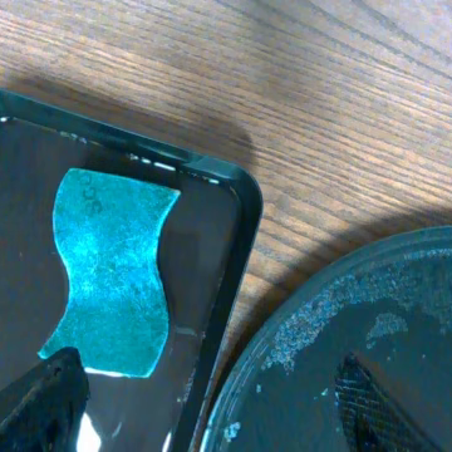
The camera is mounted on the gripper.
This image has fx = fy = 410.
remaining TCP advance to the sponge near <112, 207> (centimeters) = 15.0
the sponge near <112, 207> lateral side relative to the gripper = left
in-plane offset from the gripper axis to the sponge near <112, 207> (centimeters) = left: 5.8, then down: 2.3
